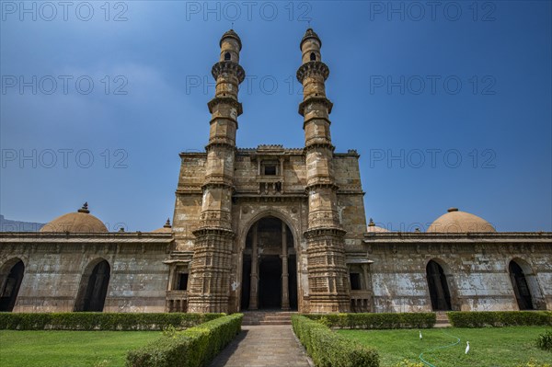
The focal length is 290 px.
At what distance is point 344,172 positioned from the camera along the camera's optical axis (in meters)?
25.8

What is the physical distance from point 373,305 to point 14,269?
31.3m

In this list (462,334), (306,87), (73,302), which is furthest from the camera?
(306,87)

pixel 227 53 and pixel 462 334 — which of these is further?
pixel 227 53

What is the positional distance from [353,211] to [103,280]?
23127 mm

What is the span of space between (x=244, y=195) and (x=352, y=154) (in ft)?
35.2

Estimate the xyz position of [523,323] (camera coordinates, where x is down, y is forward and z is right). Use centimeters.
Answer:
(836, 1712, 1477)

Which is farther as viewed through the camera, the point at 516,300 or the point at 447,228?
the point at 447,228

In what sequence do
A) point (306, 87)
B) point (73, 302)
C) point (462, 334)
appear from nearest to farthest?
point (462, 334) < point (73, 302) < point (306, 87)

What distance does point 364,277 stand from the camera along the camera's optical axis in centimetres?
2222

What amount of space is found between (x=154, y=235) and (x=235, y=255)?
722 centimetres

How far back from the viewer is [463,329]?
1592 cm

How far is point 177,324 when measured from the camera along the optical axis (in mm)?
16578

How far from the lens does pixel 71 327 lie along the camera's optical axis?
16531mm

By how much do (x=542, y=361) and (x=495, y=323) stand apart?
9548mm

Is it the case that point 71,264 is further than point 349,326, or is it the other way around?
point 71,264

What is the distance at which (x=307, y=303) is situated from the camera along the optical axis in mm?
20859

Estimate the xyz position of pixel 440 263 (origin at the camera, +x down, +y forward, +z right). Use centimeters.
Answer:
(654, 2341, 1342)

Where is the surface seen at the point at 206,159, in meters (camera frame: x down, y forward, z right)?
(-2.17, 25.95, -6.29)

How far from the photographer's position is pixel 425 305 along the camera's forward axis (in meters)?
21.7

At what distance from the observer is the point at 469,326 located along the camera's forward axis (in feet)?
55.2

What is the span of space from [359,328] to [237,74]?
2329 cm

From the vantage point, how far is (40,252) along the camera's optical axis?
23078 millimetres
